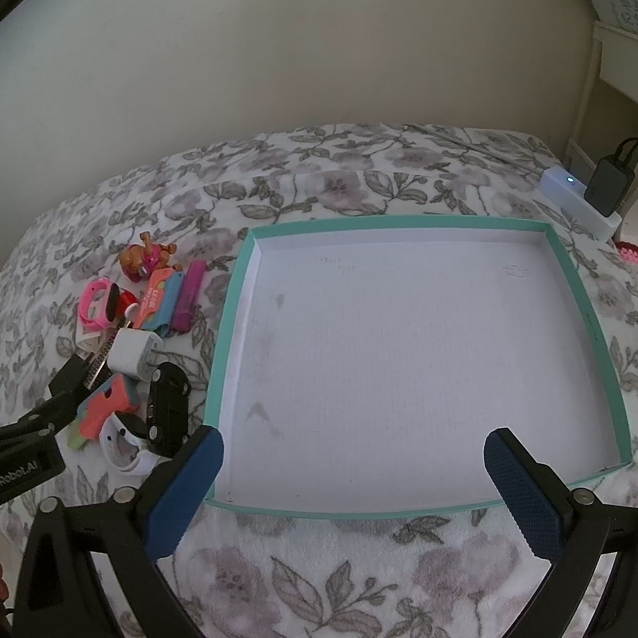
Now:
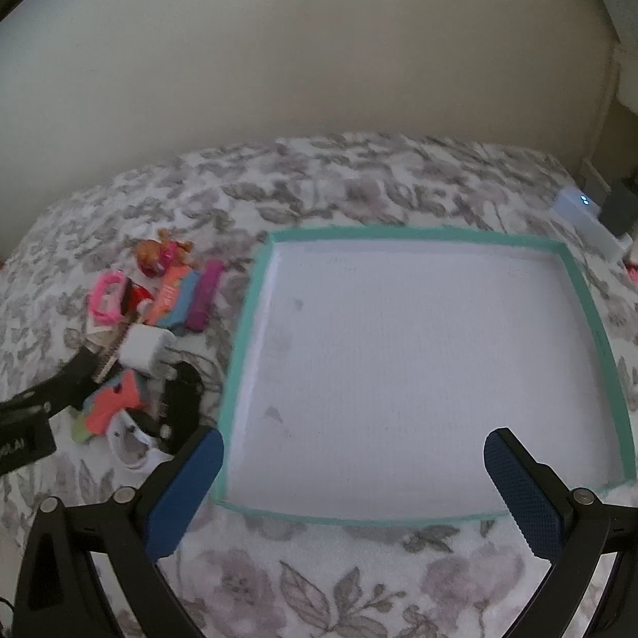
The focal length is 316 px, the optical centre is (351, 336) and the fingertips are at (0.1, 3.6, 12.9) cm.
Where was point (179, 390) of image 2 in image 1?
[166, 391]
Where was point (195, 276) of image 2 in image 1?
[178, 277]
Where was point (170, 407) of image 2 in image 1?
[156, 408]
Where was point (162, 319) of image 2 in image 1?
[148, 322]
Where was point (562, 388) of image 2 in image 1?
[553, 372]
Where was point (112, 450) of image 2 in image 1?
[105, 453]
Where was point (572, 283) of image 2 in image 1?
[560, 264]
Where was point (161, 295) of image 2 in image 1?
[146, 298]
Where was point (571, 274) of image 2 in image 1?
[558, 254]
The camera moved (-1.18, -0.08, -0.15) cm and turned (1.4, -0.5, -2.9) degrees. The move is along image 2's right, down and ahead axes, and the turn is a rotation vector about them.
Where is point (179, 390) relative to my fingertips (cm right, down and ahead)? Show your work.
In image 1: (166, 391)
Lens distortion: too large to triangulate
Depth by eye: about 20.3 cm
Right of the camera: about -12.6 cm
Down from the camera: about 4.0 cm
From the fingertips = (right, down, depth) - fingertips = (-12.6, 4.0, 20.3) - (0.1, 3.6, 12.9) = (-12.7, 0.4, 7.4) cm
Is that point where the fingertips would close? no
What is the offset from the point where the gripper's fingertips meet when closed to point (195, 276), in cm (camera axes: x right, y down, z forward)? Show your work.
In image 1: (178, 277)
Lens distortion: too large to triangulate
Depth by eye: about 27.4 cm
Right of the camera: about -15.1 cm
Down from the camera: about -5.8 cm
From the fingertips = (right, down, depth) - fingertips = (-15.1, -5.8, 27.4) - (0.1, 3.6, 12.9) = (-15.2, -9.4, 14.5) cm
Is that point where the fingertips would close? no
